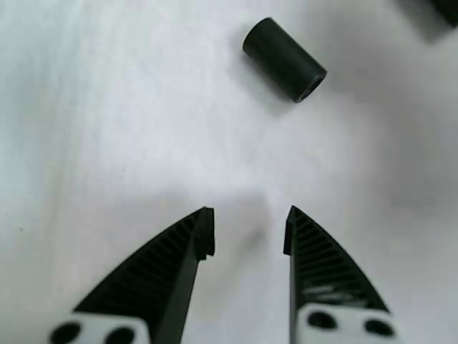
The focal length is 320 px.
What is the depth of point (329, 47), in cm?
14.7
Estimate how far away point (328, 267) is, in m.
0.094
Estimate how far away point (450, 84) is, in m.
0.141
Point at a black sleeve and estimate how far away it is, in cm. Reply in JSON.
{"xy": [285, 60], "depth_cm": 13.2}
